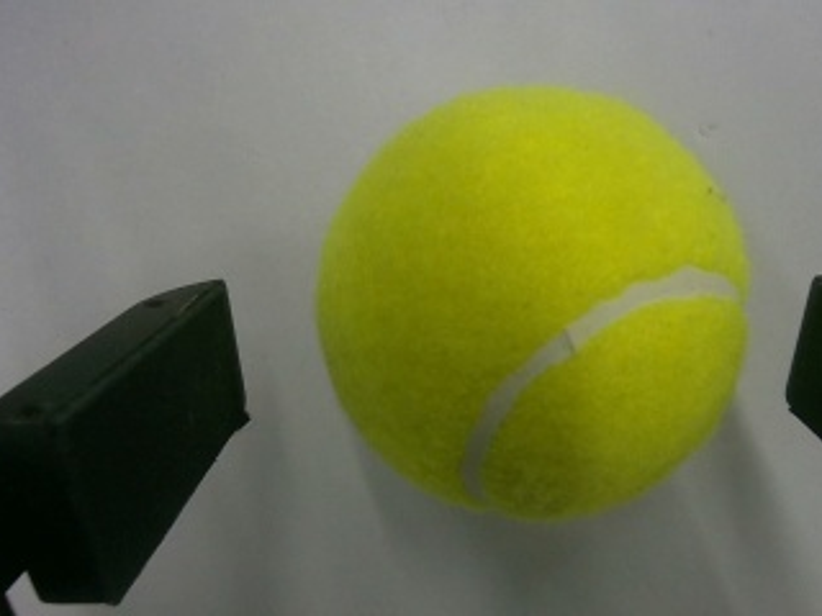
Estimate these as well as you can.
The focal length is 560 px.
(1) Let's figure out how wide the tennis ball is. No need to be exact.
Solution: Maybe 57 mm.
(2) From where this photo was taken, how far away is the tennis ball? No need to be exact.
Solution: Approximately 61 mm.
